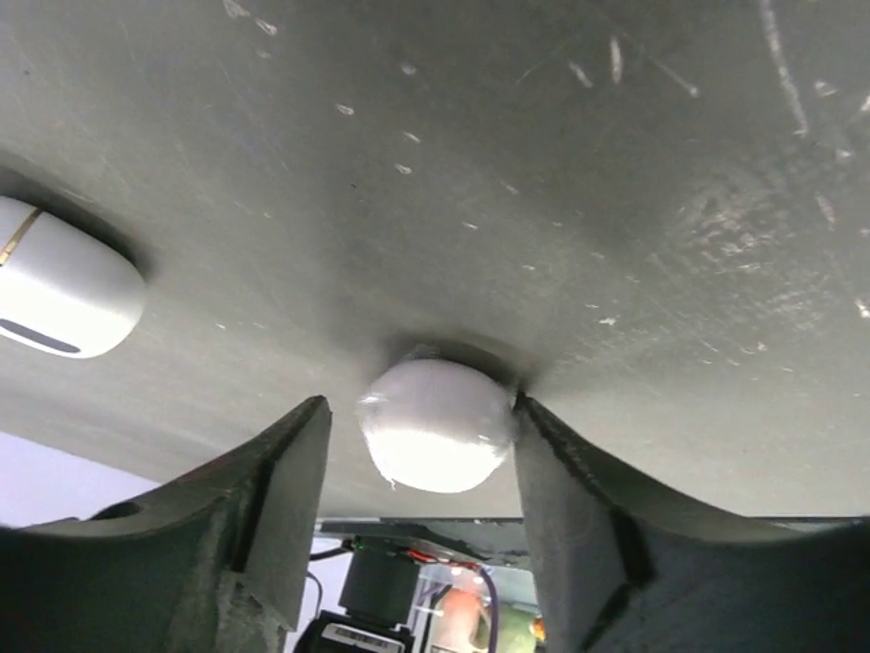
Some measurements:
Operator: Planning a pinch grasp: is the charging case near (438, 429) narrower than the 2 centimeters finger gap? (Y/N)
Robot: N.
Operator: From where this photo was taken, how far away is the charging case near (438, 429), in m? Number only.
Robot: 0.130
